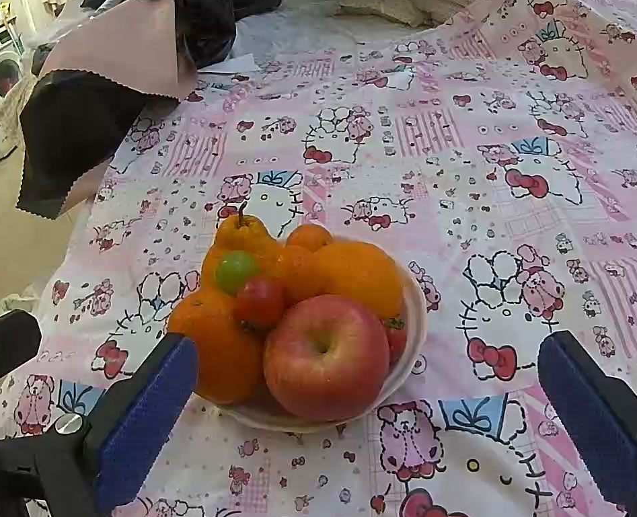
In camera coordinates, the shallow white bowl near (413,308) has a depth of 328mm.
The surface at (589,32) is at a depth of 529mm.
Between the surface at (477,360) and the surface at (468,441), the one that lies farther from the camera is the surface at (477,360).
Comparing the pink cartoon-print bed cover near (619,206) and the surface at (295,31), the more distant object is the surface at (295,31).
The surface at (335,253) has a depth from the camera of 321mm.
